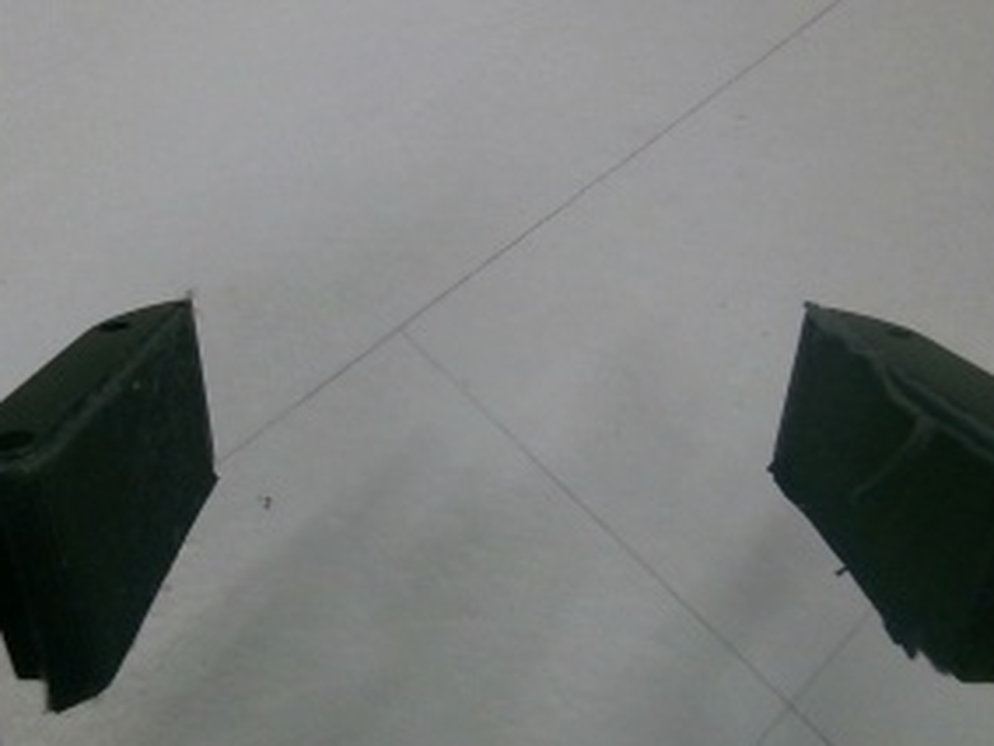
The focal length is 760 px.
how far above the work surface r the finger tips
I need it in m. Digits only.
0.031
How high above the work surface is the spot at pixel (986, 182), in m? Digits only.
0.000
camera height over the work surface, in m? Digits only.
0.125
